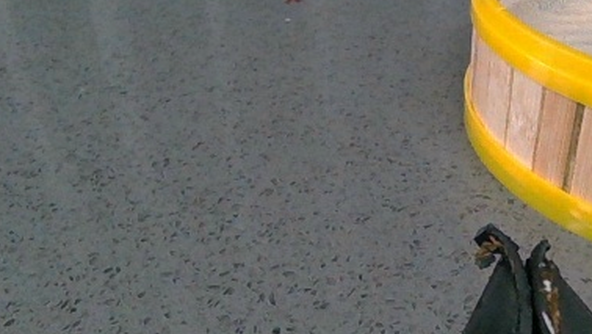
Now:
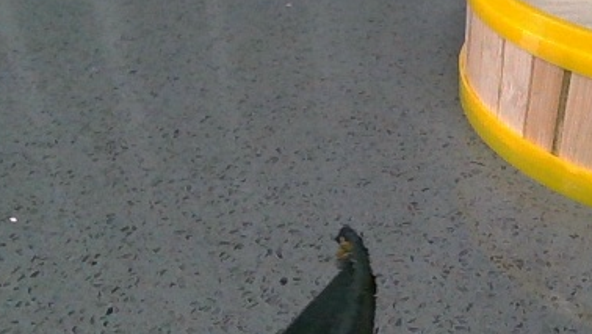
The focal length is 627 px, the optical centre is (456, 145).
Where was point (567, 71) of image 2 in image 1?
[580, 104]
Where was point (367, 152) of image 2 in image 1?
[367, 184]
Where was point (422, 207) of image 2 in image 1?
[424, 247]
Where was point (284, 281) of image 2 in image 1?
[276, 331]
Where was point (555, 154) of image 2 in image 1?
[566, 190]
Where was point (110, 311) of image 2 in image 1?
out of view
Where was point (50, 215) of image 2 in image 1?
[30, 254]
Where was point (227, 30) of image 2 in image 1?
[224, 47]
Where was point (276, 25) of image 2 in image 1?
[274, 42]
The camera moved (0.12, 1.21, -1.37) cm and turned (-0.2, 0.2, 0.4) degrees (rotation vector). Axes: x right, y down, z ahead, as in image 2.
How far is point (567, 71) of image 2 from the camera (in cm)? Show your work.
Same point in image 1: (580, 104)
Lens distortion: small
Without the rotation = (580, 104) rotated by (0.2, -0.2, -0.4) degrees = (577, 101)
Shift in y = 101 - 71 = 30 px
Pixels from centre = 101 - 145 = -44 px
Depth = (focal length × move down - pixels from centre × move ahead) / shift = (627 × 1.21 - (-44) × (-1.37)) / 30 = (758.67 - 60.28) / 30 = 698.39 / 30 = 23.3 cm
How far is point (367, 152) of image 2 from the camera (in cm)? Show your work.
Same point in image 1: (367, 184)
Lens distortion: small
Without the rotation = (367, 184) rotated by (0.2, -0.2, -0.4) degrees = (365, 182)
Shift in y = 182 - 152 = 30 px
Pixels from centre = 182 - 145 = 37 px
Depth = (focal length × move down - pixels from centre × move ahead) / shift = (627 × 1.21 - 37 × (-1.37)) / 30 = (758.67 - (-50.69)) / 30 = 809.36 / 30 = 27.0 cm
